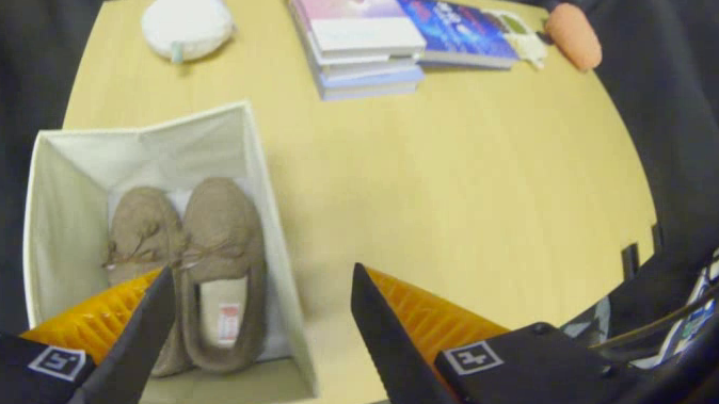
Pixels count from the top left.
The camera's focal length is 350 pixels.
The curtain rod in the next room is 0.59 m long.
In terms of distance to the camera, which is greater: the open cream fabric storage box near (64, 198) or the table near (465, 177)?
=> My answer is the table.
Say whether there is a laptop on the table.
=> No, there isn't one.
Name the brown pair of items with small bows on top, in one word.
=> Shoes
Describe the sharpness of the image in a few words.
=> Slightly soft and blurry
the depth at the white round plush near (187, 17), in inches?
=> Estimated at 14.4 inches.
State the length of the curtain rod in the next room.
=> 0.59 m
